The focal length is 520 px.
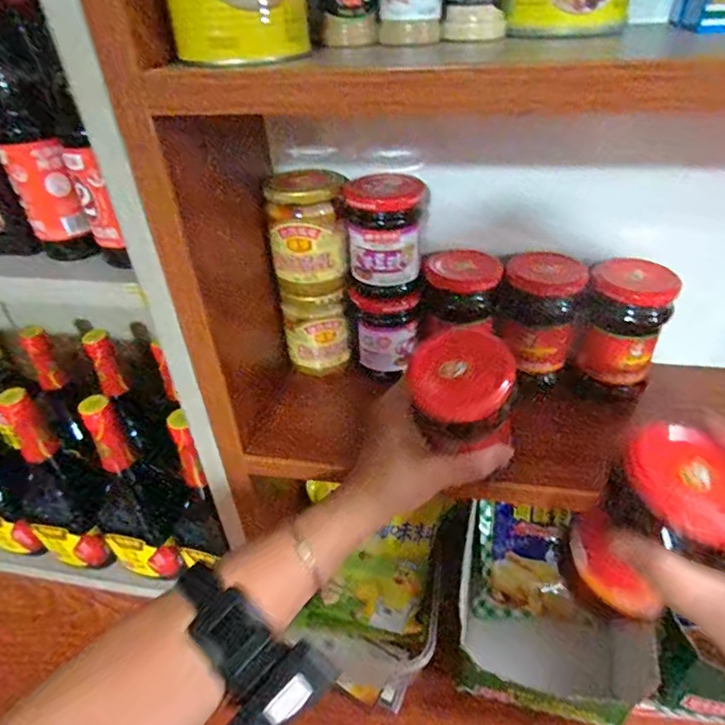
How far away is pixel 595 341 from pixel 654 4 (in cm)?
23.3

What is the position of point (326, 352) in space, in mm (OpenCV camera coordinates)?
(-34, -9, 488)

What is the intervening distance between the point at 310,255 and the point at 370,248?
4.9 centimetres

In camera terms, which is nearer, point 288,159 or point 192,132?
point 192,132

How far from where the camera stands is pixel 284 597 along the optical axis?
0.318 metres

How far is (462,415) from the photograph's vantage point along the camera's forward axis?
305 mm

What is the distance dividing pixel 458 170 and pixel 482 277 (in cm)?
9.0

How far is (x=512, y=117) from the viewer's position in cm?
38.6

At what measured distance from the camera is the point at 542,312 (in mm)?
431

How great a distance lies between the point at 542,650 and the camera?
0.632 meters

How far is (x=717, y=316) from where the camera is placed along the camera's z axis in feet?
1.567

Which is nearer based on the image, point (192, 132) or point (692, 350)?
point (192, 132)

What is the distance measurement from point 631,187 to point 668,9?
0.129 m

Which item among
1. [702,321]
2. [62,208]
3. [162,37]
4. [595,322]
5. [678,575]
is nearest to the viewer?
[678,575]

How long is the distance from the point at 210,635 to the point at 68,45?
1.047 ft

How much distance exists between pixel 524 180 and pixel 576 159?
0.139 feet

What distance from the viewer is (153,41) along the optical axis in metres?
0.262

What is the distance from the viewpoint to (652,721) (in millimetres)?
527

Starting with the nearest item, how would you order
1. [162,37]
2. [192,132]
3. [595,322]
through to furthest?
[162,37]
[192,132]
[595,322]

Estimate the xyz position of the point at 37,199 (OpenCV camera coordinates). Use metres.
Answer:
(-0.214, -0.107, 0.341)

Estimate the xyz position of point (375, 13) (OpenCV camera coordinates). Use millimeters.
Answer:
(8, -208, 308)

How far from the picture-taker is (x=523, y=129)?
399 millimetres

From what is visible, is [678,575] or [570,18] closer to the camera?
[678,575]
